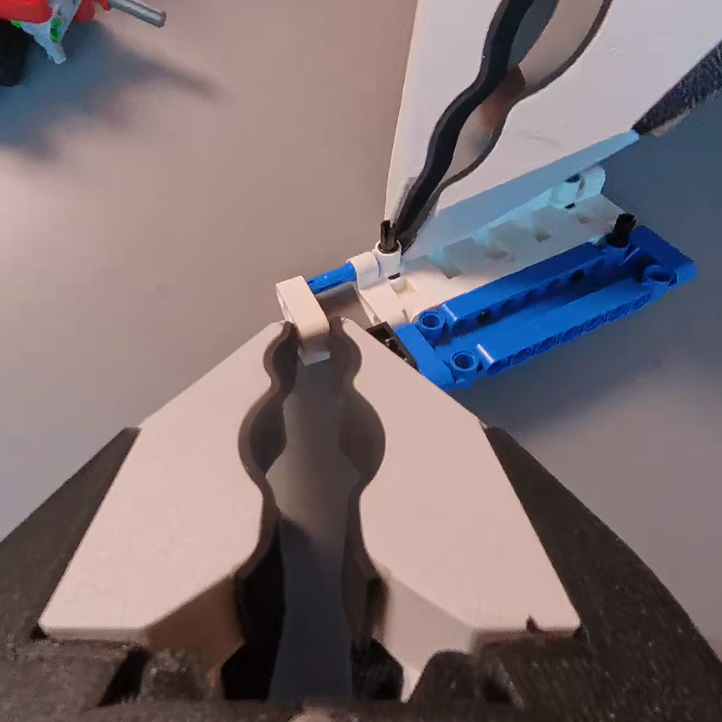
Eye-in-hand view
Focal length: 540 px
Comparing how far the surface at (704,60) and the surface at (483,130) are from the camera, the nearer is the surface at (704,60).
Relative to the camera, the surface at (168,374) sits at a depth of 147mm.
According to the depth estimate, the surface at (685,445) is 178mm from the camera.
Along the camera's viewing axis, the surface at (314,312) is 144mm out.
